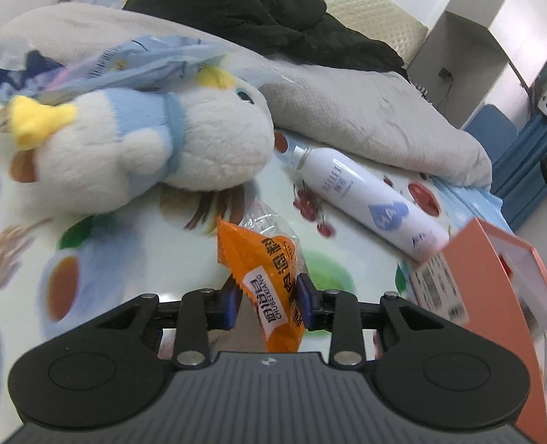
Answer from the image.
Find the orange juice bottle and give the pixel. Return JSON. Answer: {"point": null}
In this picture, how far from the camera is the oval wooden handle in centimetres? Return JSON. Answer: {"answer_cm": null}
